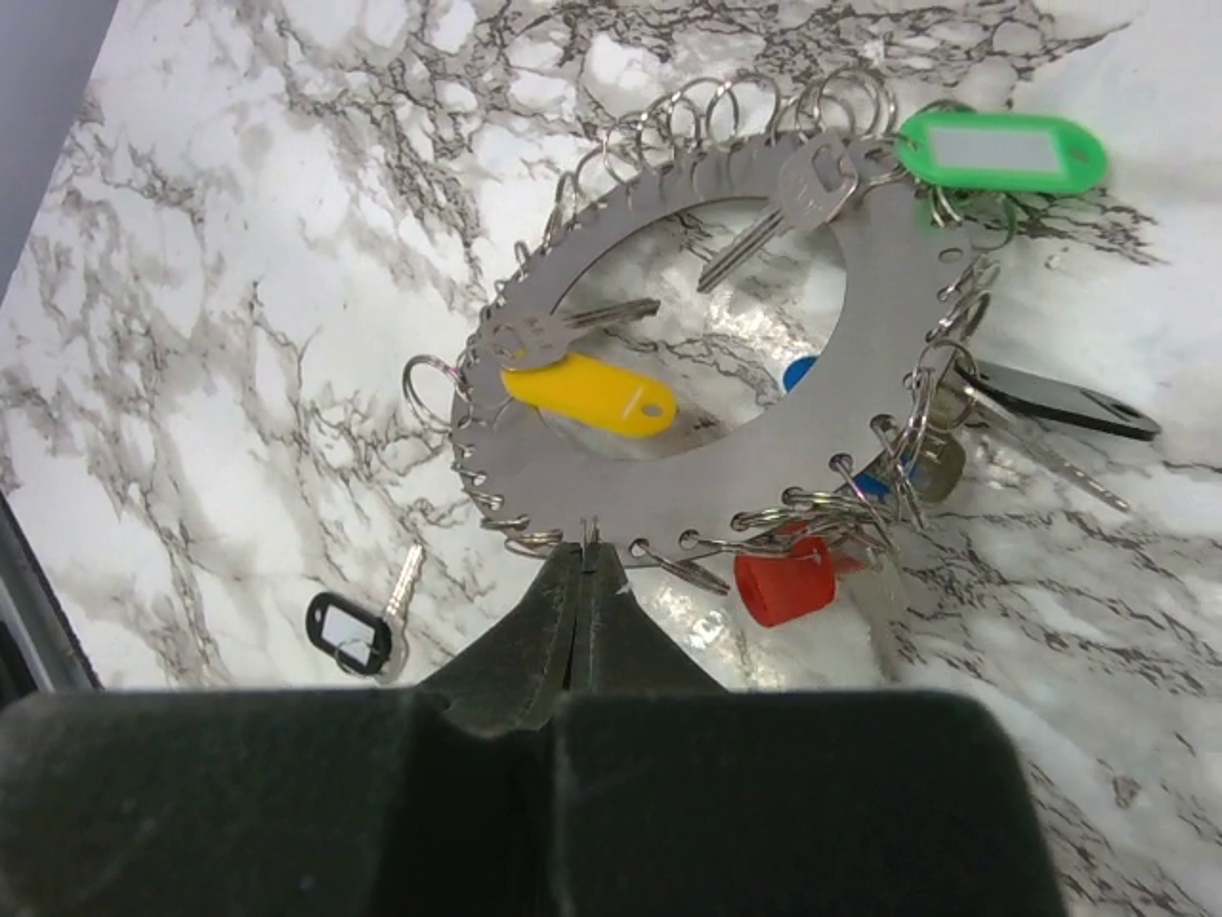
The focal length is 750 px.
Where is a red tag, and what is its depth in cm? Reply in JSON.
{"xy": [783, 591], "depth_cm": 16.4}
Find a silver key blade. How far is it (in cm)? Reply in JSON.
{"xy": [995, 415], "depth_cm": 17.7}
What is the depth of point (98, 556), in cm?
39.6
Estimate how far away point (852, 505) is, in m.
0.143
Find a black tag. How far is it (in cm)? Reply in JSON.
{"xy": [340, 629], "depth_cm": 28.9}
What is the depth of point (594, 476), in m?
0.171
